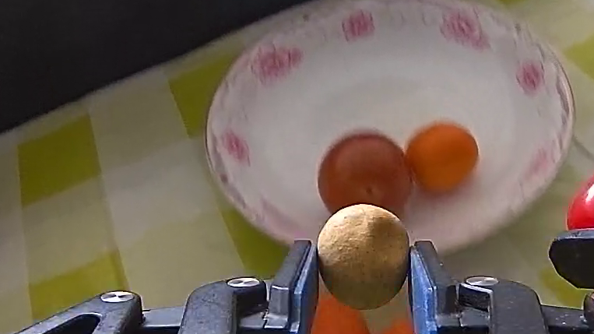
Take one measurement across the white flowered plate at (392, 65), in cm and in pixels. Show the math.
Real size ≈ 17.9 cm
Edges: (210, 110), (570, 130)
Size in the image = √((570 − 210)² + (130 − 110)²) = 361 px
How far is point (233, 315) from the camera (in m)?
0.10
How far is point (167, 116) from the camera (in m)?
0.34
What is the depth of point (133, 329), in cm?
9.0
